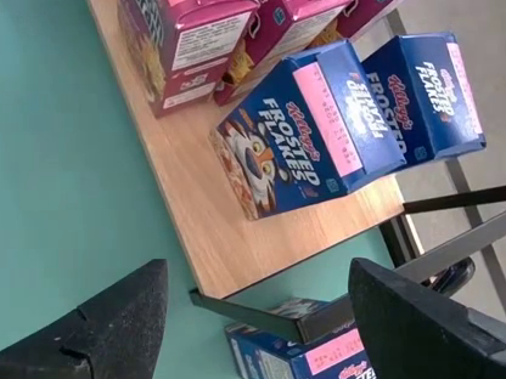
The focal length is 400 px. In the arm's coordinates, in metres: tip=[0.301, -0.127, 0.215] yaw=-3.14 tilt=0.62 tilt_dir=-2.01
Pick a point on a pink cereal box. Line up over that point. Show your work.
Pink cereal box: pixel (291, 20)
Spot straight below the gripper: (167, 290)
Gap right in the picture ≈ 0.034 m
Gap up in the picture ≈ 0.132 m
Picture right, in the arm's axes = (cos(yaw), sin(yaw)) = (cos(-3.14), sin(-3.14)) = (-1.000, -0.002)
Picture up, in the arm's axes = (-sin(yaw), cos(yaw)) = (0.002, -1.000)
Move = gap right × picture right + gap up × picture up = 0.034 × (-1.000, -0.002) + 0.132 × (0.002, -1.000) = (-0.034, -0.132) m
Target = tip + move = (0.301, -0.127) + (-0.034, -0.132) = (0.267, -0.259) m
Length of the move = √((-0.034)² + (-0.132)²) = 0.136 m
Already lined up (within 0.02 m)? 0.136 ≥ 0.02, so no
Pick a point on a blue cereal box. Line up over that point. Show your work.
Blue cereal box: pixel (304, 143)
Spot straight below the gripper: (167, 290)
Gap right in the picture ≈ 0.047 m
Gap up in the picture ≈ 0.073 m
Picture right, in the arm's axes = (cos(yaw), sin(yaw)) = (cos(-3.14), sin(-3.14)) = (-1.000, -0.002)
Picture up, in the arm's axes = (-sin(yaw), cos(yaw)) = (0.002, -1.000)
Move = gap right × picture right + gap up × picture up = 0.047 × (-1.000, -0.002) + 0.073 × (0.002, -1.000) = (-0.047, -0.073) m
Target = tip + move = (0.301, -0.127) + (-0.047, -0.073) = (0.254, -0.200) m
Length of the move = √((-0.047)² + (-0.073)²) = 0.087 m
Already lined up (within 0.02 m)? 0.087 ≥ 0.02, so no
